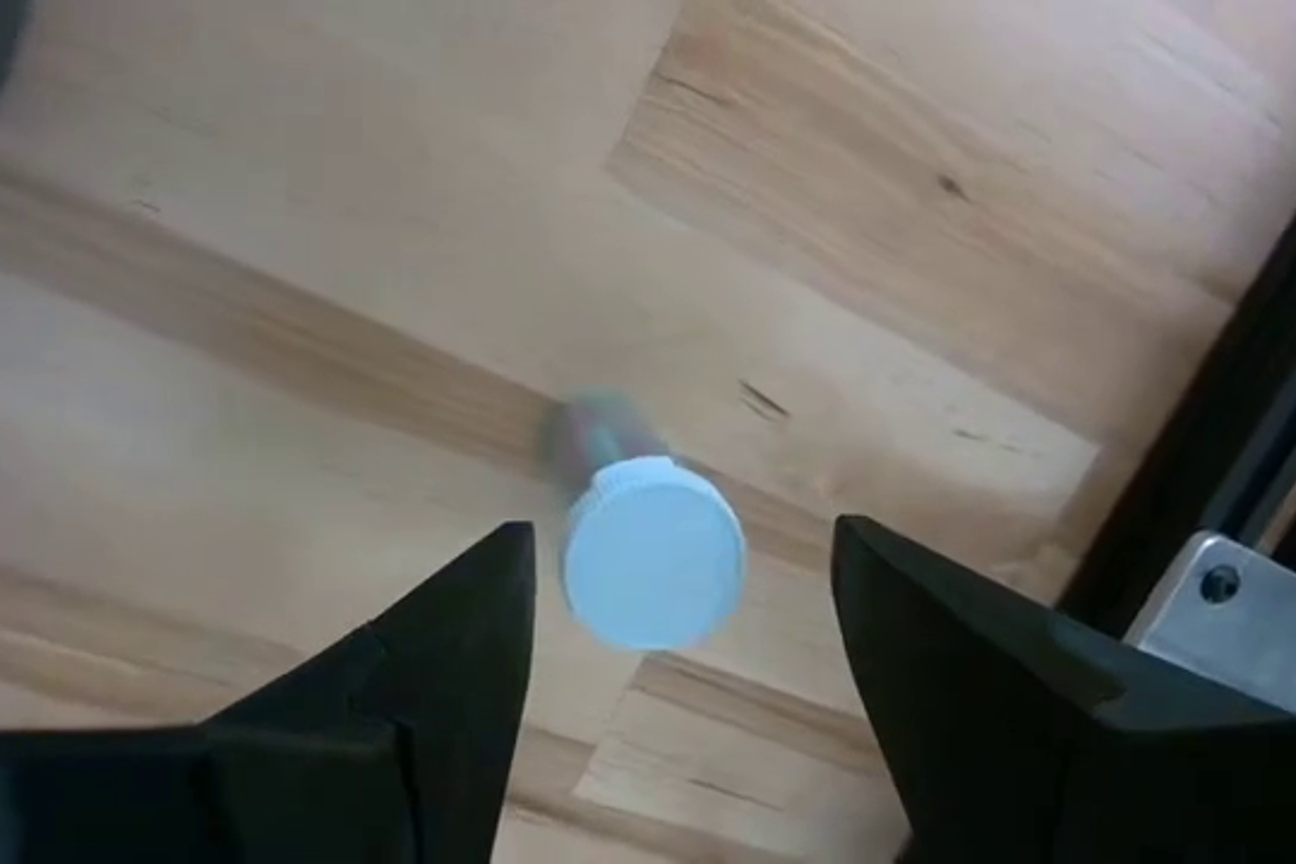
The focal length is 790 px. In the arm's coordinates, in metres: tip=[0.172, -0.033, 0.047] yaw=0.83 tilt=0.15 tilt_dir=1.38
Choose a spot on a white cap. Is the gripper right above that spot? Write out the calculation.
White cap: at (651, 558)
Going straight down, the gripper lands at: (700, 560)
Gap right in the image: about -0.007 m
Gap up in the image: about 0.002 m
Image right, in the arm's axes = (cos(yaw), sin(yaw)) = (cos(0.83), sin(0.83)) = (0.675, 0.738)
Image up, in the arm's axes = (-sin(yaw), cos(yaw)) = (-0.738, 0.675)
Move = gap right * image right + gap up * image up = -0.007 * (0.675, 0.738) + 0.002 * (-0.738, 0.675) = (-0.006, -0.004) m
New position = tip + move = (0.172, -0.033) + (-0.006, -0.004) = (0.166, -0.037) m
Length of the move = sqrt((-0.006)^2 + (-0.004)^2) = 0.007 m
Lined up (within 0.02 m)? 0.007 < 0.02, so yes
